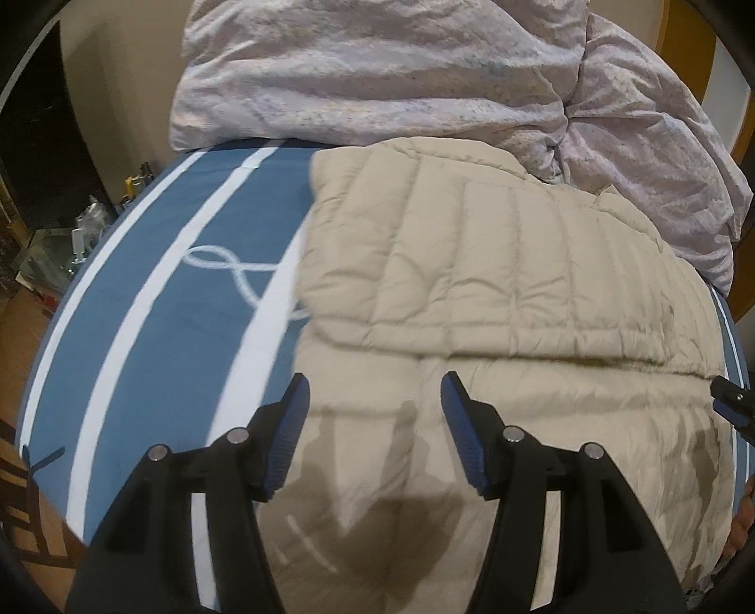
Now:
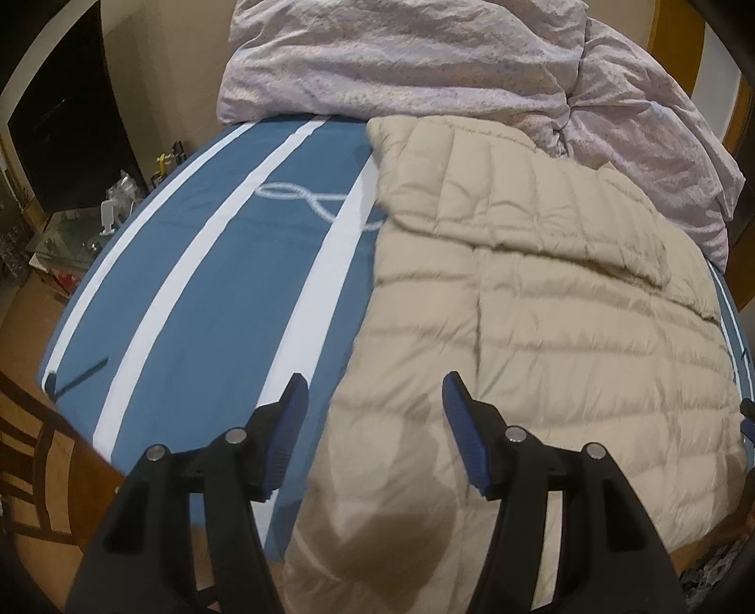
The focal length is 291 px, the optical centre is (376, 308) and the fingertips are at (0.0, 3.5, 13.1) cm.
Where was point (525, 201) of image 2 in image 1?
[501, 275]
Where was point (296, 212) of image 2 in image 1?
[220, 289]
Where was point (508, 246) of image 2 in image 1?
[468, 353]
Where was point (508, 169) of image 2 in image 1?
[484, 221]
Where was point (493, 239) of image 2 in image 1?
[449, 345]
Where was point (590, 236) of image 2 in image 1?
[584, 322]
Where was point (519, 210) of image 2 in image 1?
[491, 290]
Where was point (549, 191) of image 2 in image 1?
[536, 255]
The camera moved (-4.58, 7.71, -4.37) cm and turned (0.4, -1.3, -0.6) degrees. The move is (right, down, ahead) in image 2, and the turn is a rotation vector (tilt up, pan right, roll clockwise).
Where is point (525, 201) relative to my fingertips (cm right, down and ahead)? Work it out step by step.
In image 1: (501, 275)
Lens distortion: too large to triangulate
Depth ≈ 22.9 cm
Right of the camera ≈ 13.7 cm
Down from the camera ≈ -9.7 cm
Offset = (right, down, depth) - fingertips = (13.7, -9.7, 22.9) - (0.0, 3.5, 13.1) = (13.7, -13.2, 9.8) cm
Between the fingers? no
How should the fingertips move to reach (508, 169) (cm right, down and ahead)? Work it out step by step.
In image 1: (484, 221)
Lens distortion: too large to triangulate
Depth ≈ 26.1 cm
Right of the camera ≈ 14.1 cm
Down from the camera ≈ -14.8 cm
Offset = (right, down, depth) - fingertips = (14.1, -14.8, 26.1) - (0.0, 3.5, 13.1) = (14.1, -18.3, 13.0) cm
Between the fingers? no
